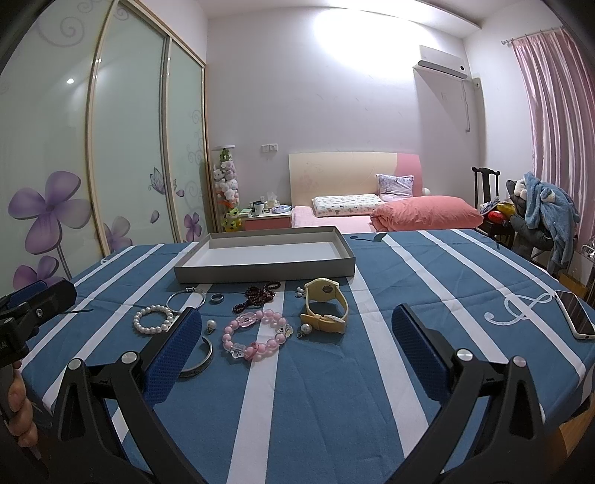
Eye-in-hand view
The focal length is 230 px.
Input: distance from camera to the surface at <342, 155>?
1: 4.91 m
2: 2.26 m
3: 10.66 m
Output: 2
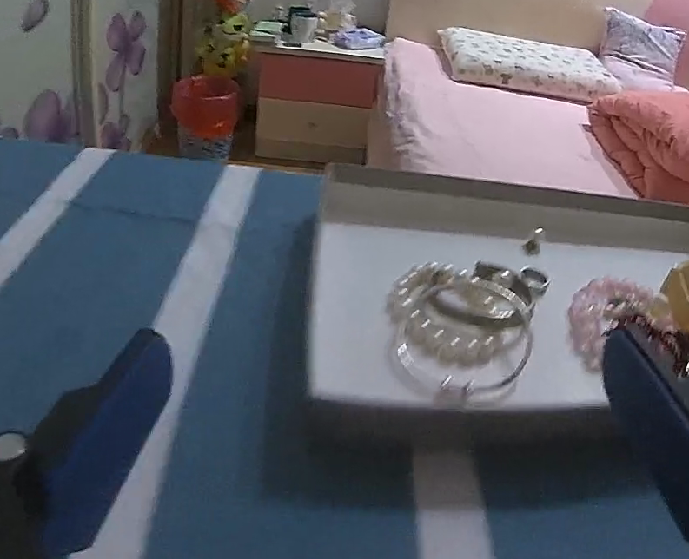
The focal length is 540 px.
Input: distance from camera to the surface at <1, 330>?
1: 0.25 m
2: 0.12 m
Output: 1
